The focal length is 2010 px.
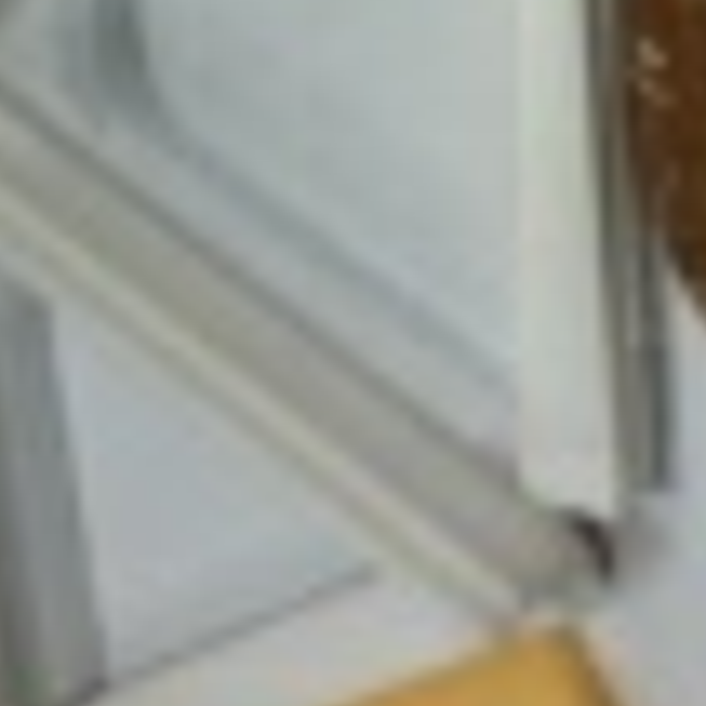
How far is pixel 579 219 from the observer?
6.65 inches

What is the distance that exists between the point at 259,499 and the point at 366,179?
43 millimetres

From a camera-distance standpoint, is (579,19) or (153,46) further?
(153,46)

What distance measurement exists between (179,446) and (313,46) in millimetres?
53

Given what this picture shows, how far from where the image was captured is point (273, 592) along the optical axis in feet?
0.73

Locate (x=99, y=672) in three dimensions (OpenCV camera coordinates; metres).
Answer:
(-0.029, 0.037, 0.241)

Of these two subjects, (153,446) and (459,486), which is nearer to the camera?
(459,486)

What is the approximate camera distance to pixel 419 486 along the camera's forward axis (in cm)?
18.1

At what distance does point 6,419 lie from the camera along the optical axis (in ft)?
0.75

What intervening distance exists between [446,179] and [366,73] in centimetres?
1.3

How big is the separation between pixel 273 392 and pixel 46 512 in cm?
5.8

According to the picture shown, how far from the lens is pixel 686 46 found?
0.529 feet

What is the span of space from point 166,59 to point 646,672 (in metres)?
0.08

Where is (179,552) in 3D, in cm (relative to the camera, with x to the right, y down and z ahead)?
(-1.9, 2.2, 22.8)

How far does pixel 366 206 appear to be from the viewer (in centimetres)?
19.2

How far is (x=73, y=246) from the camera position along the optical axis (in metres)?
0.19

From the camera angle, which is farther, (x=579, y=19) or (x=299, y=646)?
(x=299, y=646)

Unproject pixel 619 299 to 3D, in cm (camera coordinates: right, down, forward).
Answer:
(2.3, -0.5, 17.4)

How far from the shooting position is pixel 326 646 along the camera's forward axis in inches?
8.22

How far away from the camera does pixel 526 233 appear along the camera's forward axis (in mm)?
172
